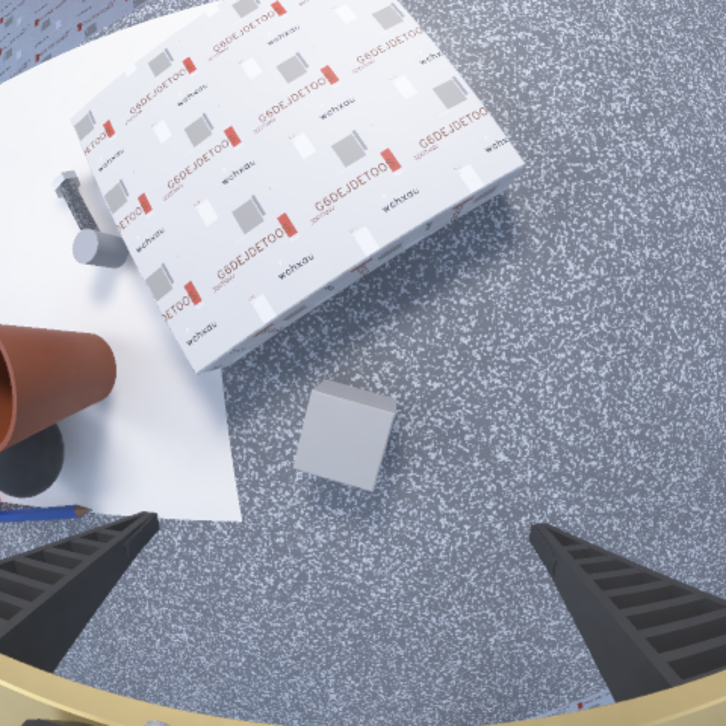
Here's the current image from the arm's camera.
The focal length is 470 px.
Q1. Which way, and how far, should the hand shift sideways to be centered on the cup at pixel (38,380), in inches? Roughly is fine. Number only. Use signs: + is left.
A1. 6

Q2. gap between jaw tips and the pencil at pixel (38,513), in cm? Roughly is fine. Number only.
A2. 31

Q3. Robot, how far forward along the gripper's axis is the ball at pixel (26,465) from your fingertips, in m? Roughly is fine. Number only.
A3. 0.11

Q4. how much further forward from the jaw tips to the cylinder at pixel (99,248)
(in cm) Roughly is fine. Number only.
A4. 13

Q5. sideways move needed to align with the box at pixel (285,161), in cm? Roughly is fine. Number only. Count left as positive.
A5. 3

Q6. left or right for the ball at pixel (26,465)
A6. left

